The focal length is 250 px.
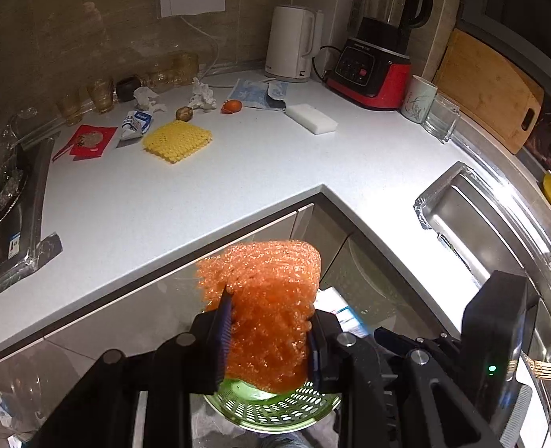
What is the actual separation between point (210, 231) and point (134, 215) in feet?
0.351

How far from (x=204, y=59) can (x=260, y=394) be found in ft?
3.111

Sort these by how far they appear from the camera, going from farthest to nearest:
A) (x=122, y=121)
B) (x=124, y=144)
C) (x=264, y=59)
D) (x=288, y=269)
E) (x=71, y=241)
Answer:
(x=264, y=59), (x=122, y=121), (x=124, y=144), (x=71, y=241), (x=288, y=269)

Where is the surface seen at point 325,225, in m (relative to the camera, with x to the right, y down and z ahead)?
(0.084, 0.002, 0.402)

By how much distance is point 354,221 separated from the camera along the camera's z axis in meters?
0.328

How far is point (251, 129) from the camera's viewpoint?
432 millimetres

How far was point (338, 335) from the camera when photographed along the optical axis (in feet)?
0.252

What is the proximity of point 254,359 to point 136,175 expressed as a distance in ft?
1.112

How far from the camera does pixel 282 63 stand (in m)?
0.613

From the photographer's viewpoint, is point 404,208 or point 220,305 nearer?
point 220,305

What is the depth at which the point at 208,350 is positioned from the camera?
70 millimetres

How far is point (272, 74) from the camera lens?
653 mm

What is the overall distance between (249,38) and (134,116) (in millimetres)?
514

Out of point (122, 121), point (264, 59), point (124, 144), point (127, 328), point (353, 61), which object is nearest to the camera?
point (127, 328)

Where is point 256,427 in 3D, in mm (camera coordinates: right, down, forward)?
(-23, 285, 254)

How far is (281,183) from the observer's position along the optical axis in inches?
13.44

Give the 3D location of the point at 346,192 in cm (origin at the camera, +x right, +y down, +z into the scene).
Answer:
(10.4, -4.6, 34.7)

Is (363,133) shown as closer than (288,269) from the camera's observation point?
No

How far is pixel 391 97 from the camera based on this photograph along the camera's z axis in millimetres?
583

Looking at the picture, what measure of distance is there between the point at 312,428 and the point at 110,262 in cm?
102.1

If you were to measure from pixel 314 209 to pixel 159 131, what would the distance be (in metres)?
0.300

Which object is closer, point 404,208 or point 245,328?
point 245,328

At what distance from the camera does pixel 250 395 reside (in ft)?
1.549
